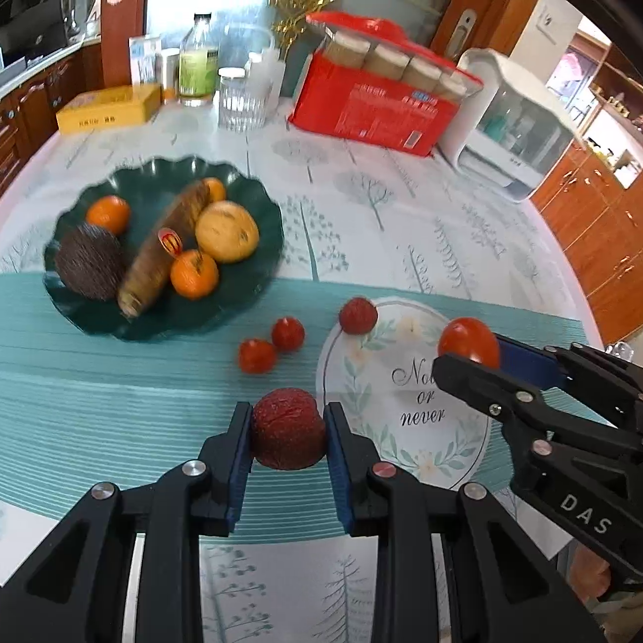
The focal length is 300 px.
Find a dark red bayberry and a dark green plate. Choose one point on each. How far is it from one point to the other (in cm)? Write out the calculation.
Dark red bayberry: pixel (288, 428), depth ~ 10.1 cm
Dark green plate: pixel (246, 292), depth ~ 24.5 cm
Gap in the image plane ~ 7.4 cm
Depth gap = 24.5 - 10.1 = 14.4 cm
Distance = sqrt(gap in the image plane**2 + depth gap**2) = sqrt(7.4**2 + 14.4**2) = 16.2 cm
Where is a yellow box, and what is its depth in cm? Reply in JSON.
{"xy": [108, 109], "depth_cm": 33.6}
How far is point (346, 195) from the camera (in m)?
0.365
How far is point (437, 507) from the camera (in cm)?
6.4
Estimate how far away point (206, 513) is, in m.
0.066
